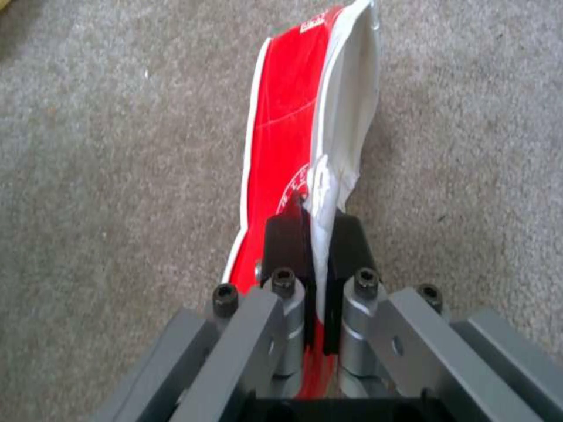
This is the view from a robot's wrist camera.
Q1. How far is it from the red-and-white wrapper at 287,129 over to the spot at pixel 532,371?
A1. It comes to 113 mm.

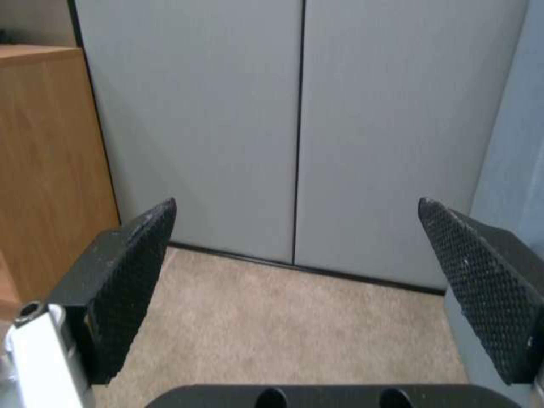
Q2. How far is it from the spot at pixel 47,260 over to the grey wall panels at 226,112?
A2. It comes to 498 mm.

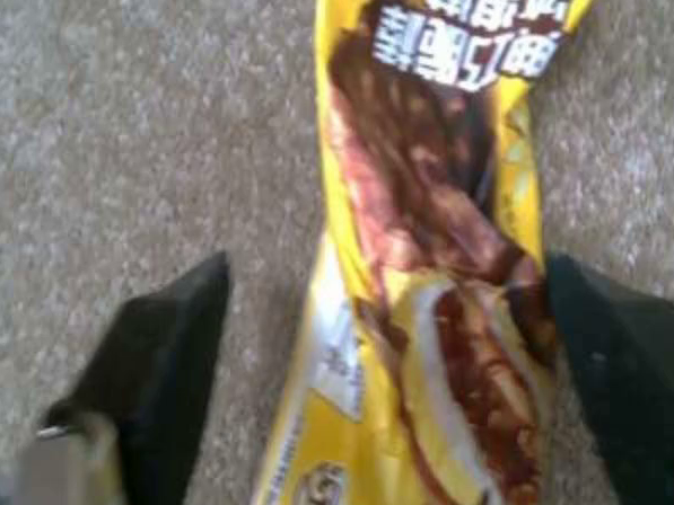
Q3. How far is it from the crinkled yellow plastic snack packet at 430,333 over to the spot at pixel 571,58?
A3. It comes to 83 mm.

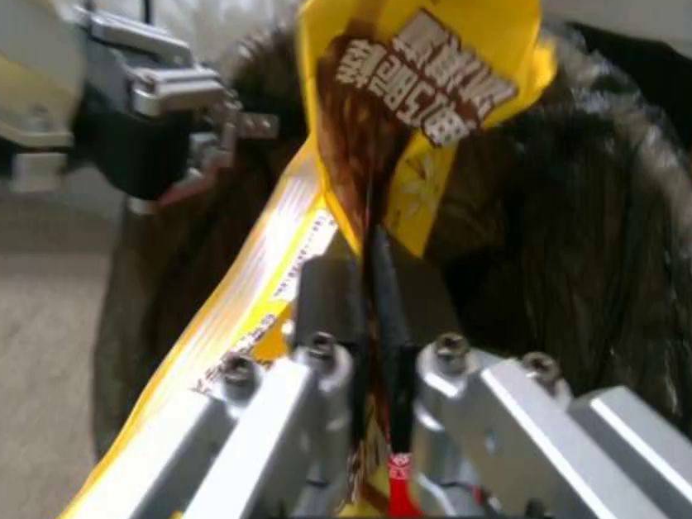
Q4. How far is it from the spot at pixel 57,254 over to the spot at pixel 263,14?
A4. It comes to 599 mm.

